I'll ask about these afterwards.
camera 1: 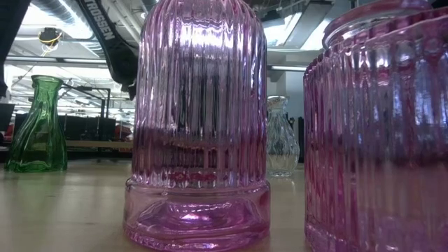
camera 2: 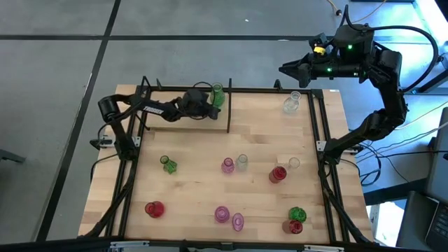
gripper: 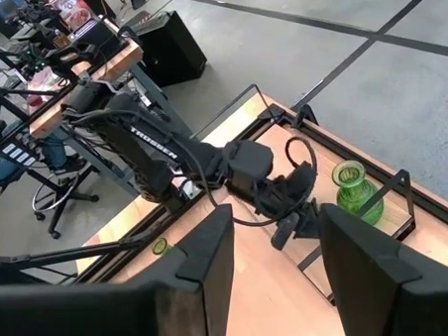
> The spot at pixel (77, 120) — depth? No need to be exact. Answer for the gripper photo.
55 cm
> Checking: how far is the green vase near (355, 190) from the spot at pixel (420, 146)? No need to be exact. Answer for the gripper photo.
136 cm
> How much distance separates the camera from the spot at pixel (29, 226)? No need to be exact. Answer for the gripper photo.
287 cm
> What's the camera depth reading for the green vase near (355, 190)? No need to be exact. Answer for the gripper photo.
47 cm
